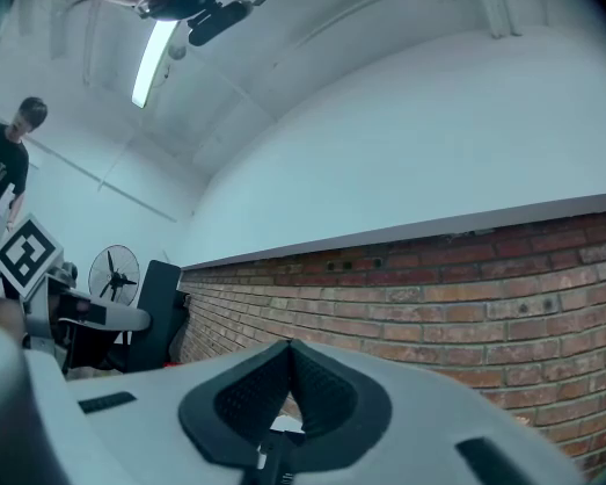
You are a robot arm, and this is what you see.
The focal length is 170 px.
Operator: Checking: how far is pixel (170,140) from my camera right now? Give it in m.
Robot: 2.173
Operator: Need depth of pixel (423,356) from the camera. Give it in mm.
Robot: 383
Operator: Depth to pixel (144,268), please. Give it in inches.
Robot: 72.8
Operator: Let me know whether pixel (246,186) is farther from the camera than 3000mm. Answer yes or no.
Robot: no
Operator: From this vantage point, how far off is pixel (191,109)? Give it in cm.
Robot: 173.8
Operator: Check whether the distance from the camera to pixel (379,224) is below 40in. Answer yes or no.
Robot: yes
